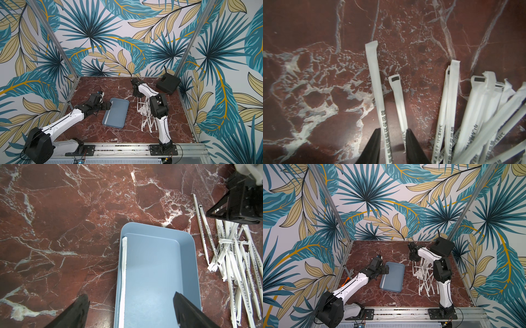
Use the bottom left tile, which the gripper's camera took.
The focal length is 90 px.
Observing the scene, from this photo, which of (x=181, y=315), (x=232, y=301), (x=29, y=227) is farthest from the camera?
(x=232, y=301)

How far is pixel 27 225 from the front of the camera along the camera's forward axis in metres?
0.183

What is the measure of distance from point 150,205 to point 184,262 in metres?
0.176

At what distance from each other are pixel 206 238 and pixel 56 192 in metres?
0.433

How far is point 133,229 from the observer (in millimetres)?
218

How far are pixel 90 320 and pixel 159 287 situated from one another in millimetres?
157

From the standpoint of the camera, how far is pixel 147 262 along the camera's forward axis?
0.742 feet

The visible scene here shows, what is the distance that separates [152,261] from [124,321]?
0.134 metres

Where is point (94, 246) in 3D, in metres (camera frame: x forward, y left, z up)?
(0.204, 0.081, -0.003)

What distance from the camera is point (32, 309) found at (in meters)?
0.159

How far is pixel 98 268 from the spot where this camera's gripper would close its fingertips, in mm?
123

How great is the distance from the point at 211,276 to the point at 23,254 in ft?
1.489

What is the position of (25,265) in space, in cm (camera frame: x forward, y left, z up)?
(16.9, 19.4, -3.4)

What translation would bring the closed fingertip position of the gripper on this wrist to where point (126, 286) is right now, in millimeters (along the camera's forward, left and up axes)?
(103, 12, -32)

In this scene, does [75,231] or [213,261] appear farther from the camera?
[213,261]

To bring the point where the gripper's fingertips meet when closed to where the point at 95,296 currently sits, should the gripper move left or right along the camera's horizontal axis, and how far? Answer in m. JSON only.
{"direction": "left", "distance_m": 0.072}

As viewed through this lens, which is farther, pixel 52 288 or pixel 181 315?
pixel 52 288

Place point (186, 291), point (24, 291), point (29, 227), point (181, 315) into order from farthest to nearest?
point (186, 291) > point (29, 227) > point (24, 291) > point (181, 315)

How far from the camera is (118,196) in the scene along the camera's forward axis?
0.247m

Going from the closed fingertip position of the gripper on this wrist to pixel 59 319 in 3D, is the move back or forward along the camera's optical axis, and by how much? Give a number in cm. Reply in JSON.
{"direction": "back", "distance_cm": 3.1}

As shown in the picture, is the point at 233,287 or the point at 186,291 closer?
the point at 186,291

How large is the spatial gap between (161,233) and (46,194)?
0.913 feet

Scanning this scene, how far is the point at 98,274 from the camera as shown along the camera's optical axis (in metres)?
0.195

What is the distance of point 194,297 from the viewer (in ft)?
0.695

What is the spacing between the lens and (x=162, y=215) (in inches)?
10.64

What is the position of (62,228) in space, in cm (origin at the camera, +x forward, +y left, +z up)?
(19.7, 14.7, 3.4)
